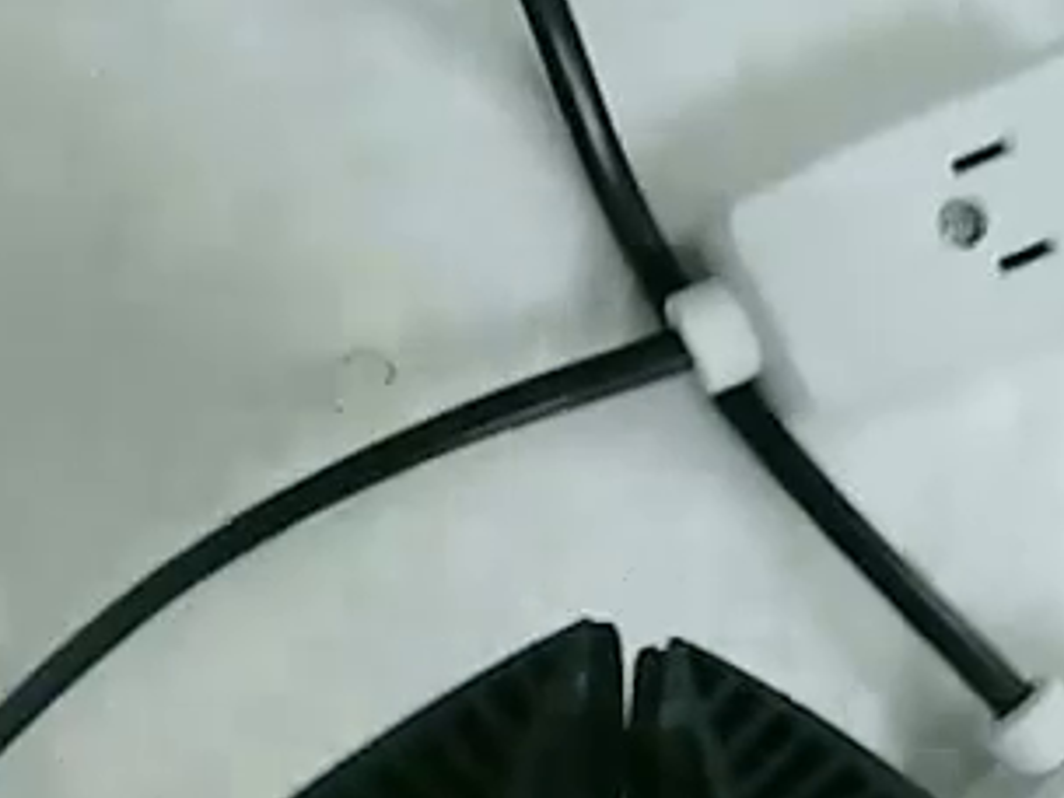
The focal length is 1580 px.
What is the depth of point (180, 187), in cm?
18.8
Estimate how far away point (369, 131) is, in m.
0.190
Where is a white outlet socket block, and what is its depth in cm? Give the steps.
Position in the image: (953, 243)
Edges: (901, 123), (1011, 357)
Span in the image = √((1011 - 901)² + (357 - 123)²) = 259 px
True span ≈ 2.9 cm
Distance = focal length · true span / span in the image = 1580 · 2.9 / 259 = 17.7 cm
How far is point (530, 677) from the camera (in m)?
0.121
